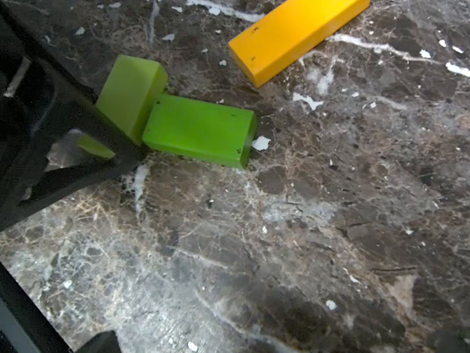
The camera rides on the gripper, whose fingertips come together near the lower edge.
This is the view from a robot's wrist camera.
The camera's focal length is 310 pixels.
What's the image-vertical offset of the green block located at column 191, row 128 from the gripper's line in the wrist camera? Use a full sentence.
To bring the jaws onto the green block located at column 191, row 128 vertically in the wrist view, the gripper should travel 27 millimeters up.

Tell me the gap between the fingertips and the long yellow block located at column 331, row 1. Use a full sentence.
The distance separating the long yellow block located at column 331, row 1 from the fingertips is 179 millimeters.

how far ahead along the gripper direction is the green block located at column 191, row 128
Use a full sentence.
The green block located at column 191, row 128 lies ahead of the gripper tips, along the gripper axis, by 105 millimeters.

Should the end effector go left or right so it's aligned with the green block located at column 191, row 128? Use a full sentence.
To bring the tool in line with the green block located at column 191, row 128, nudge it left.

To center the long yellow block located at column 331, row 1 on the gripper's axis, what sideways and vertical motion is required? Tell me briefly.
Move 34 millimeters right and 87 millimeters up.

